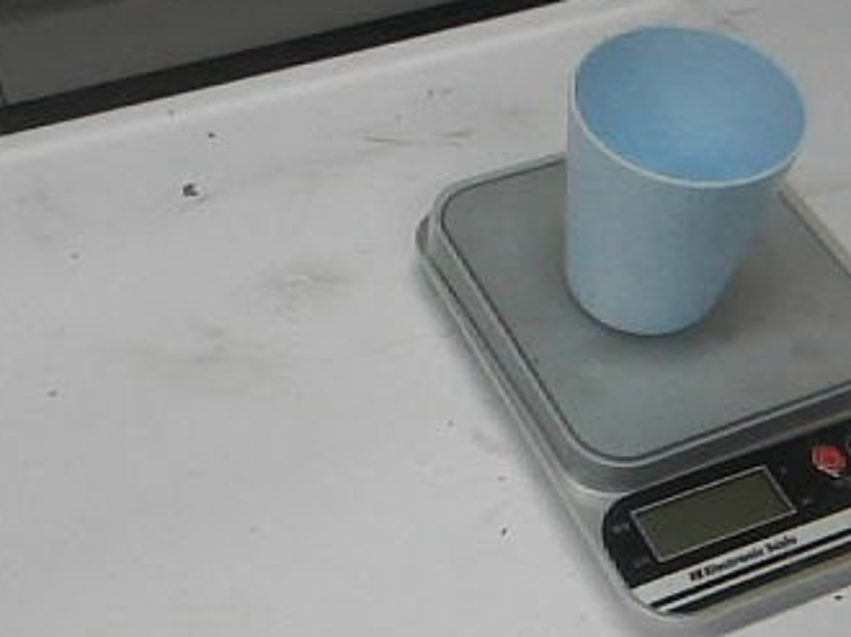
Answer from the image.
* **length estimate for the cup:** 98 millimetres
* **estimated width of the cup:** 65 millimetres
